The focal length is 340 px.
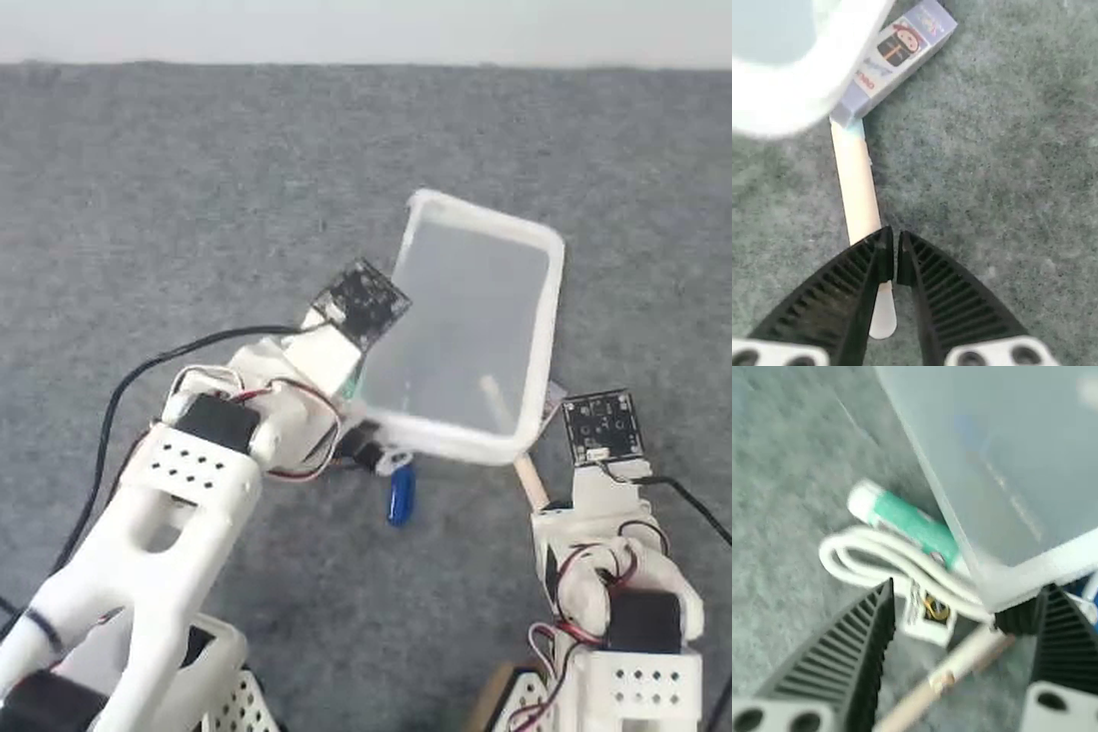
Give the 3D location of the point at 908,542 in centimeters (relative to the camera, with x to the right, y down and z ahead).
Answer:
(-0.3, -0.3, 17.5)

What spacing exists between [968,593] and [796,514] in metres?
0.109

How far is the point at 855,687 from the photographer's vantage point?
0.269 feet

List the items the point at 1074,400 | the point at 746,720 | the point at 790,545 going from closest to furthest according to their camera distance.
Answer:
1. the point at 746,720
2. the point at 1074,400
3. the point at 790,545

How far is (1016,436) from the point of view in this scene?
0.175 meters

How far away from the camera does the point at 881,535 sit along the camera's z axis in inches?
6.89

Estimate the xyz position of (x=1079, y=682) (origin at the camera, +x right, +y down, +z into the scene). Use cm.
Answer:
(3.8, 3.1, 7.8)

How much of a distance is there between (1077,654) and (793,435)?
0.188 metres

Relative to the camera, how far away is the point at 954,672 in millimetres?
170

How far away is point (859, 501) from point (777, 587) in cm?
7.2

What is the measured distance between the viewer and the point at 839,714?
0.074 meters

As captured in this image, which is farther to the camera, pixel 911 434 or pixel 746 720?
pixel 911 434

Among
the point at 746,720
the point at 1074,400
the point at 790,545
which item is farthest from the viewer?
the point at 790,545

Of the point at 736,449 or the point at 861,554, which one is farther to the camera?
the point at 736,449

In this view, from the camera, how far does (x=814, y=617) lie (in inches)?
7.68

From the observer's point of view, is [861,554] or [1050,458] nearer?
[1050,458]

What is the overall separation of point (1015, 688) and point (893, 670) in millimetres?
62

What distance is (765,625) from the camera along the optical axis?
202 mm

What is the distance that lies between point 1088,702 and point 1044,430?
0.139m

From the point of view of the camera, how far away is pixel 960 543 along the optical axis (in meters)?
0.174

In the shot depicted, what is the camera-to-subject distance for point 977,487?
0.583ft

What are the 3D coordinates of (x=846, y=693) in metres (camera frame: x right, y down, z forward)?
(-0.016, 0.033, 0.080)

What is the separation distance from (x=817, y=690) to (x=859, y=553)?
115 millimetres
